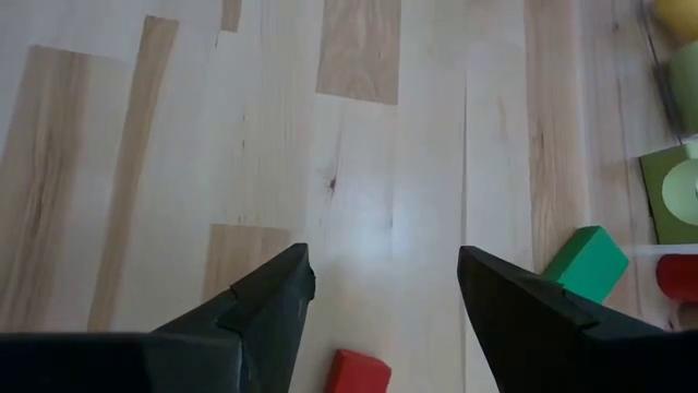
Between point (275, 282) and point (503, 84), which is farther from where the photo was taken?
point (503, 84)

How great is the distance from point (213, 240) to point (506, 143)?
0.567 ft

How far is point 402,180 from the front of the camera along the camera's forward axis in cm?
19.2

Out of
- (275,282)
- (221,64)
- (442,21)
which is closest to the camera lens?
(275,282)

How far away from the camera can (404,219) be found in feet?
0.62

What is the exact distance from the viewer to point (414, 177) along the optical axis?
0.637 feet

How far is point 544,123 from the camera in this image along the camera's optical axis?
223 mm

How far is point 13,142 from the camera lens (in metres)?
0.15

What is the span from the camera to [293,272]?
84mm

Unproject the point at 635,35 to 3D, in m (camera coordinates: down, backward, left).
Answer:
(-0.119, -0.257, -0.205)

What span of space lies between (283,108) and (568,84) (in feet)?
0.62

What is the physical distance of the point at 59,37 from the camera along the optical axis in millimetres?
162

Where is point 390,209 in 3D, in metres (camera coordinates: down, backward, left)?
(0.006, -0.188, -0.019)

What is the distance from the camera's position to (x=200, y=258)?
161mm

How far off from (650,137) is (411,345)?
0.22 m

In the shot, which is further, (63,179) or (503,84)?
(503,84)

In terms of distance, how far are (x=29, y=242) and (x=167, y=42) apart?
10.8 centimetres

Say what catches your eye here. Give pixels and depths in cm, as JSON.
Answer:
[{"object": "red block", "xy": [360, 374], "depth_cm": 15.6}, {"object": "green block", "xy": [588, 262], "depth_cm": 19.6}]
